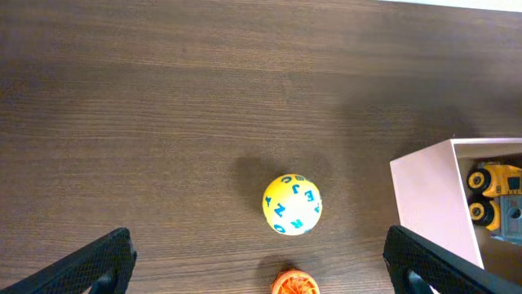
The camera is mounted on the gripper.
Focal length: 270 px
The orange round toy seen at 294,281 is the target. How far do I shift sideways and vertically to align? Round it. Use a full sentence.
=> For the TCP to aim directly at the orange round toy seen at 294,281, the required in-plane correction is 4 cm right and 19 cm down.
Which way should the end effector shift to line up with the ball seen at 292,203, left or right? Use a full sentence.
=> The side of the gripper that the ball seen at 292,203 is on is the right.
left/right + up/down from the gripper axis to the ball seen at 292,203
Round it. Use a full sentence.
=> It's 3 cm right and 10 cm down in the gripper's frame.
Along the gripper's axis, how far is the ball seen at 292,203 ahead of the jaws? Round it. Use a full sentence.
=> The axial distance from the jaws to the ball seen at 292,203 is 15 cm.
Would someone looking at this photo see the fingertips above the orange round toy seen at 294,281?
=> Yes.
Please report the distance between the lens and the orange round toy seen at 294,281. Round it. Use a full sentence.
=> The camera's distance to the orange round toy seen at 294,281 comes out to 29 cm.
